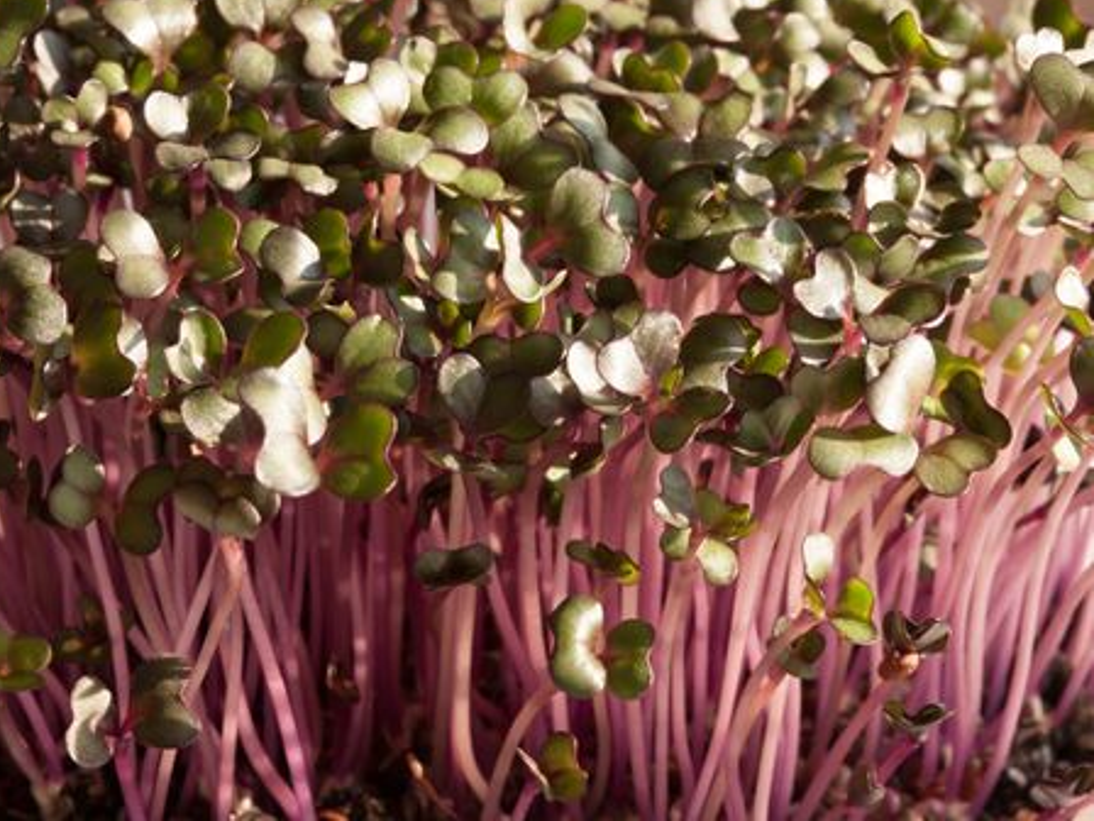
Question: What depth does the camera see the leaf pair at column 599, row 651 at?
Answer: Roughly 28.8 cm.

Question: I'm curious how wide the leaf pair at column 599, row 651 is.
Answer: Roughly 1.3 cm.

